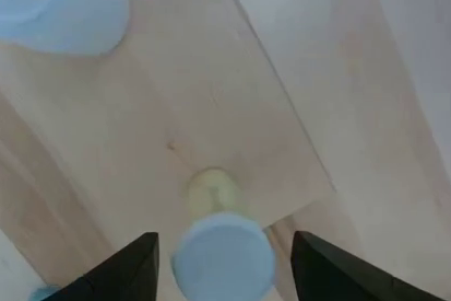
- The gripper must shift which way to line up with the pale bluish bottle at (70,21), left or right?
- Left, as far as I can tell.
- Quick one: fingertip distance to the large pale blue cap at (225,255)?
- About 1.8 cm.
